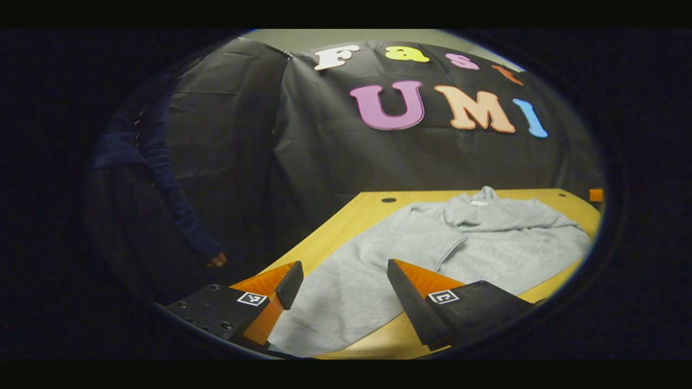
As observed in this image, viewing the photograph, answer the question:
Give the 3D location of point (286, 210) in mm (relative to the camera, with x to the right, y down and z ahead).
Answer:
(-286, 63, 795)

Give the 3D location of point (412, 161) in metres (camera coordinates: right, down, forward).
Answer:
(0.271, -0.172, 0.652)

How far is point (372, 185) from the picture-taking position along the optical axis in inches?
28.80

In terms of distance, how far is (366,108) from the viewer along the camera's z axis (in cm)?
61.1

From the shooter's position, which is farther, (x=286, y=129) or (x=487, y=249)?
(x=286, y=129)

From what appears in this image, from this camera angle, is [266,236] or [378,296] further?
[266,236]

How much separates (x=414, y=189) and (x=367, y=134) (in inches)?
12.84

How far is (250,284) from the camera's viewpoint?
8.9 cm

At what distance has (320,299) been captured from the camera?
19.6 cm

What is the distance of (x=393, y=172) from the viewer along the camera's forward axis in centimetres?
69.0

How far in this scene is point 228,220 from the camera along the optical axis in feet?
1.690

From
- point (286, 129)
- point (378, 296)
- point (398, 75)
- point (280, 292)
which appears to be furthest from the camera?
point (286, 129)

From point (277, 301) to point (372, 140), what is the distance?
69.1cm

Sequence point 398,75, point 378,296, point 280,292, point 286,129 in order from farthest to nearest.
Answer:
point 286,129 → point 398,75 → point 378,296 → point 280,292

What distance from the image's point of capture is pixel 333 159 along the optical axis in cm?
72.7

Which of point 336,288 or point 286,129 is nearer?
point 336,288

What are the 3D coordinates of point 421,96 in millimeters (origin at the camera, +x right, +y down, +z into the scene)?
(303, -464, 529)

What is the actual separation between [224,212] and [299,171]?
390mm

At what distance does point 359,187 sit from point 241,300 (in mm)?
704

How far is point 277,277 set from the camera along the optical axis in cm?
10.8

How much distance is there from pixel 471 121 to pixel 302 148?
0.743 metres

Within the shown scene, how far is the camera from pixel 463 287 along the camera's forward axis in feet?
0.230

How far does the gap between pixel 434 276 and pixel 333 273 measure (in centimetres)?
18.6
